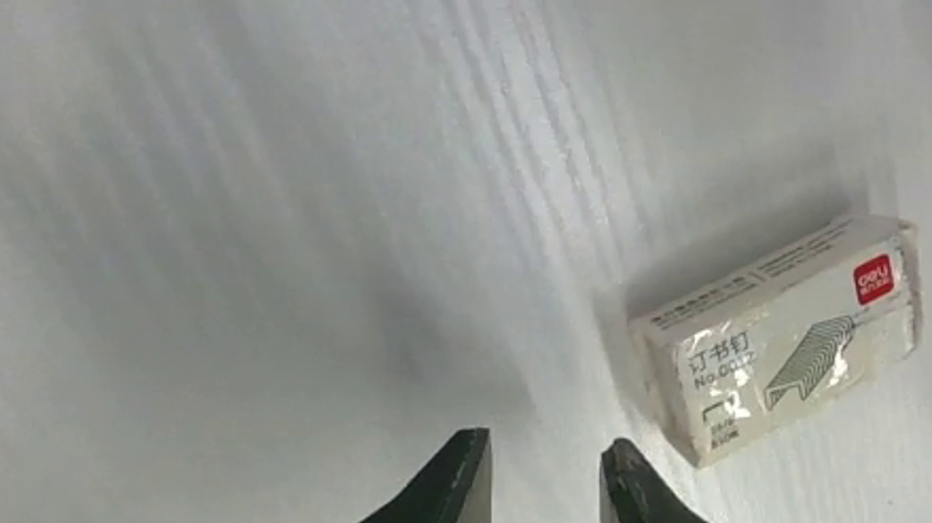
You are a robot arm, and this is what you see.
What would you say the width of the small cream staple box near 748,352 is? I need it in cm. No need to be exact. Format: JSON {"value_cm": 3}
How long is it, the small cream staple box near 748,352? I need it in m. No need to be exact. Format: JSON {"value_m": 0.06}
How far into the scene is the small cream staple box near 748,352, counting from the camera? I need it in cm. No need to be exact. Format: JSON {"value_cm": 16}
